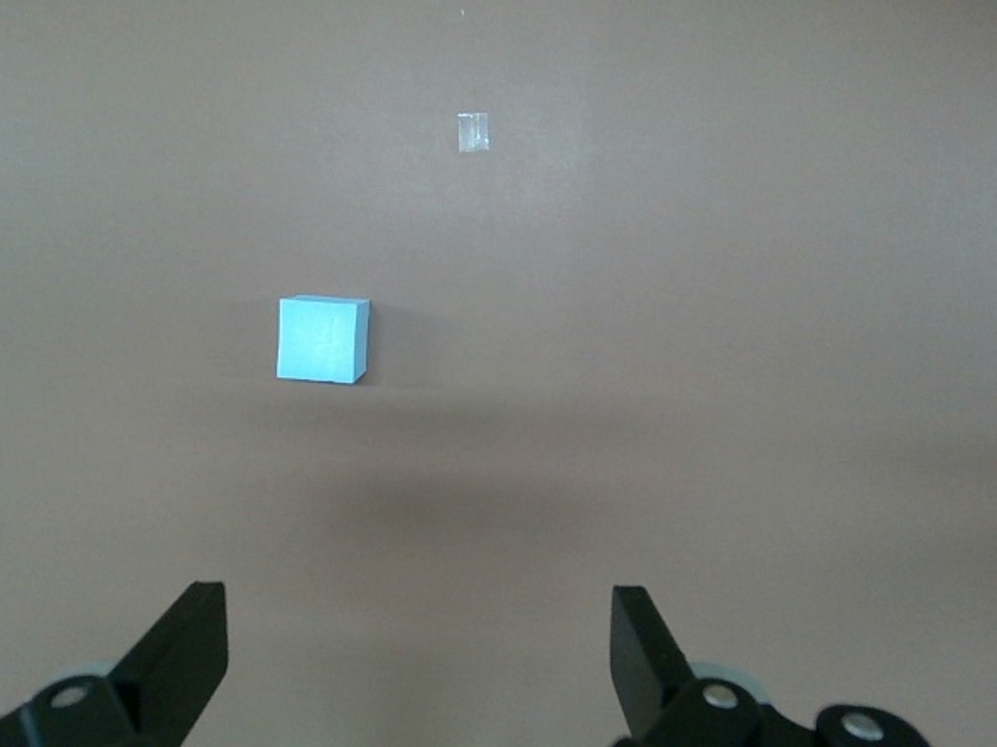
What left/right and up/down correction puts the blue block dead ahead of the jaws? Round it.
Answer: left by 10 cm, up by 4 cm
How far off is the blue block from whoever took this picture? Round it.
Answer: 50 cm
